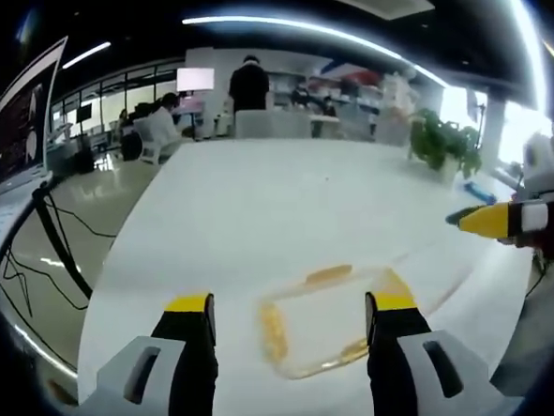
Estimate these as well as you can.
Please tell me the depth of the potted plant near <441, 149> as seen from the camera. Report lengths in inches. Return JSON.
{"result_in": 22.0}
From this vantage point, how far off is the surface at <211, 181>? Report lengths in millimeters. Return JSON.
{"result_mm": 500}
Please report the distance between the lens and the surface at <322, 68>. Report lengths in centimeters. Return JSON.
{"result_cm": 410.6}
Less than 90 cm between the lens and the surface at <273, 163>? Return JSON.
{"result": true}
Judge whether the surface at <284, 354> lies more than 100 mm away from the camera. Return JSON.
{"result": true}
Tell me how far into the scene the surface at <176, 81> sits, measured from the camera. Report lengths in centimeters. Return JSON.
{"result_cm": 194.9}
